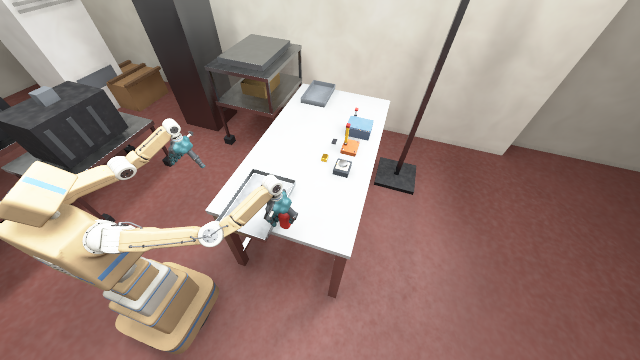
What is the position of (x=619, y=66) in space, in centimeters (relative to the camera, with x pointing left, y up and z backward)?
(-301.2, 114.1, -246.5)

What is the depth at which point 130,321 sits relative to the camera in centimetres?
166.5

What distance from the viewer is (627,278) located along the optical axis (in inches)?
86.32

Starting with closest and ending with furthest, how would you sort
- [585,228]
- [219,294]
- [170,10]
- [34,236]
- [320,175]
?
1. [34,236]
2. [320,175]
3. [219,294]
4. [170,10]
5. [585,228]

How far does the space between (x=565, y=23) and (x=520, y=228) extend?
6.254ft

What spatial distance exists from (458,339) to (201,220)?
2.422 m

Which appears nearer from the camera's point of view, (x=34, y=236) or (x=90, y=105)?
(x=34, y=236)

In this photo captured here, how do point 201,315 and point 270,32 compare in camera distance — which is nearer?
point 201,315

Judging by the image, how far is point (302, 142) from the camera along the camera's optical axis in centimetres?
195.8

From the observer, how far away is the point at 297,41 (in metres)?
2.998

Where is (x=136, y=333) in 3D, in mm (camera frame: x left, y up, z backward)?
(1213, -1015, -1621)

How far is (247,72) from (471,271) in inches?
109.89

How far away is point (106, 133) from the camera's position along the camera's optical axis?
2205 millimetres

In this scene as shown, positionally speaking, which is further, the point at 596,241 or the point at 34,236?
the point at 596,241

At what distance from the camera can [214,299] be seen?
190.7cm

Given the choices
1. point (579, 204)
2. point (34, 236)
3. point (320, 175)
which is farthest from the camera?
point (579, 204)

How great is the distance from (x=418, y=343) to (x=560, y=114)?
3136 mm

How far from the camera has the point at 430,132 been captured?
331.0 cm

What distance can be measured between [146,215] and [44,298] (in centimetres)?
88.7

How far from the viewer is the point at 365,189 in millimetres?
1661

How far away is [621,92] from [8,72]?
7.955m

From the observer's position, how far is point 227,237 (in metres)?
1.767

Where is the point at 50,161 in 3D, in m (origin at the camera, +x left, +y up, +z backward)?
(2.236, 0.154, -2.034)
